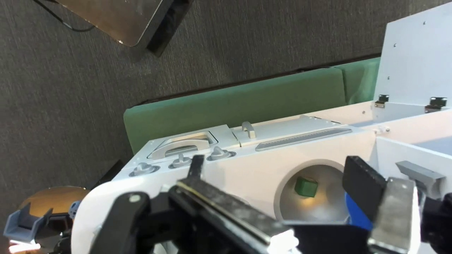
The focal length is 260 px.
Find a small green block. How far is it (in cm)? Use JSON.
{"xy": [306, 187], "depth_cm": 48.0}
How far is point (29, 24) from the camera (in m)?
1.110
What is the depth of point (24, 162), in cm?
124.0
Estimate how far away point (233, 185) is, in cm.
45.3
